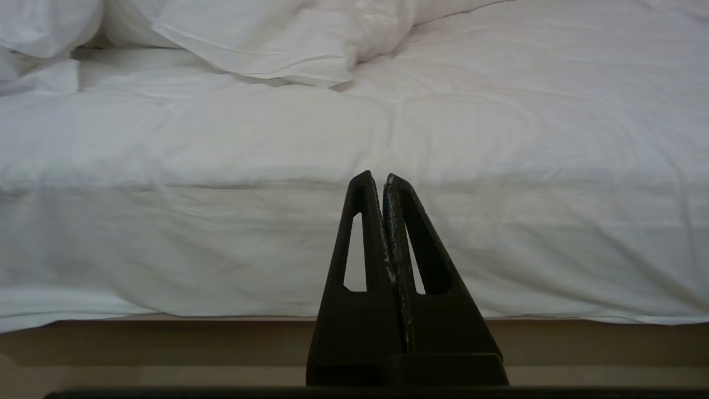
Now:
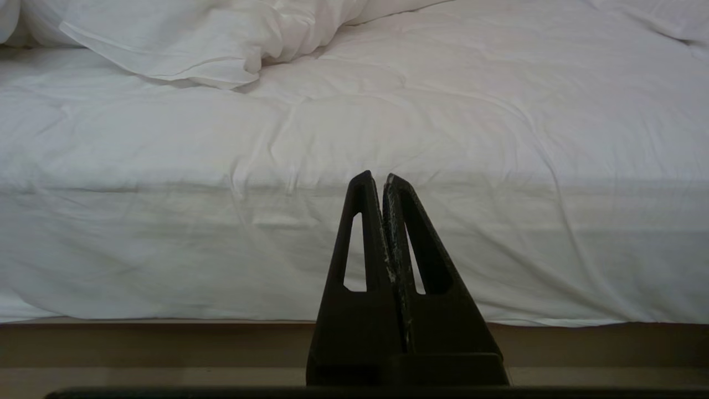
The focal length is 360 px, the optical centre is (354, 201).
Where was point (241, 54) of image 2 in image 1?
[342, 52]
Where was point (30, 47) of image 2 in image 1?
[101, 47]
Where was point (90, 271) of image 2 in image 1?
[195, 268]
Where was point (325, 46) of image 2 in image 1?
[398, 46]
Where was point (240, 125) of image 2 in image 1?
[353, 123]
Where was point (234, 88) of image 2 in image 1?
[331, 87]
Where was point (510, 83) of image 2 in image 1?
[603, 82]
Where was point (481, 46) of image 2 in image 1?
[553, 47]
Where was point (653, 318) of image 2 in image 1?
out of view
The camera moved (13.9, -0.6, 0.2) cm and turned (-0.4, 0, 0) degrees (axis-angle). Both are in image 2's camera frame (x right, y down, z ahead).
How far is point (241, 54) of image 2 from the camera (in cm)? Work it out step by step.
Same point in image 1: (342, 52)
Lens distortion: small
With the camera's turn undone = (342, 52) rotated by (0.4, 0, 0) degrees = (342, 49)
Parallax in x = 342 − 241 = 101 px
Pixels from centre = 342 − 354 = -12 px
Depth = (focal length × move right − pixels from centre × move ahead) ÷ parallax = (360 × 13.9 − (-12) × 0.2) ÷ 101 = (5004 − (-2.4)) ÷ 101 = 5006.4 ÷ 101 = 49.6 cm
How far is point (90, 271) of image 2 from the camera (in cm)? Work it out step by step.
Same point in image 1: (195, 268)
Lens distortion: small
With the camera's turn undone = (195, 268) rotated by (0.4, 0, 0) degrees = (195, 265)
Parallax in x = 195 − 90 = 105 px
Pixels from centre = 195 − 354 = -159 px
Depth = (focal length × move right − pixels from centre × move ahead) ÷ parallax = (360 × 13.9 − (-159) × 0.2) ÷ 105 = (5004 − (-31.8)) ÷ 105 = 5035.8 ÷ 105 = 48.0 cm
